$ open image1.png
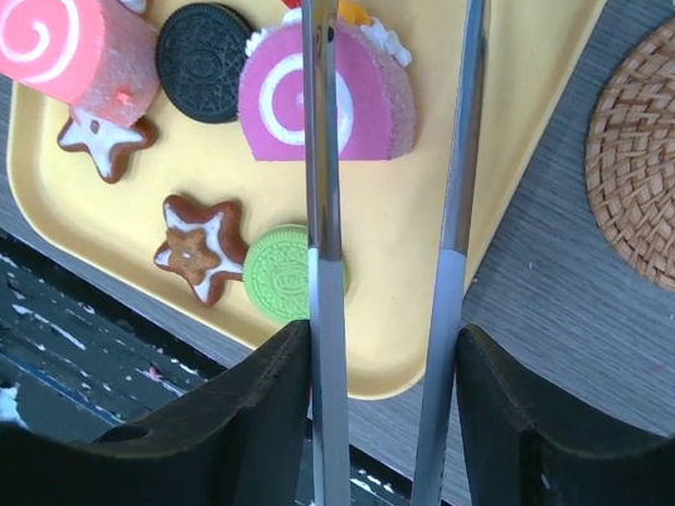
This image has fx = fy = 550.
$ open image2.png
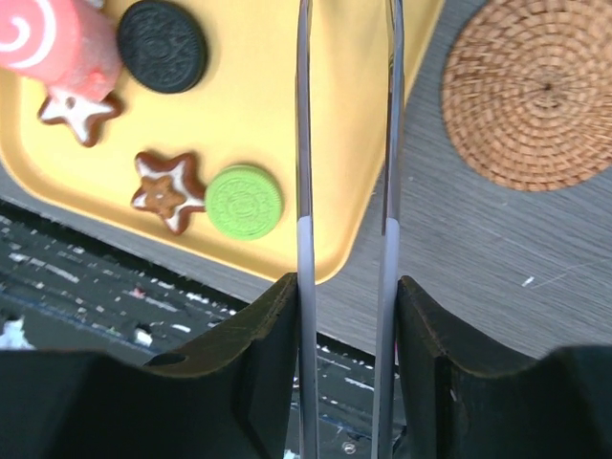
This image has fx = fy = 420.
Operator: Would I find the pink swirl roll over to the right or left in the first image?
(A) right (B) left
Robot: B
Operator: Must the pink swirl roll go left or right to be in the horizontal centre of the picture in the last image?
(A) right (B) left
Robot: A
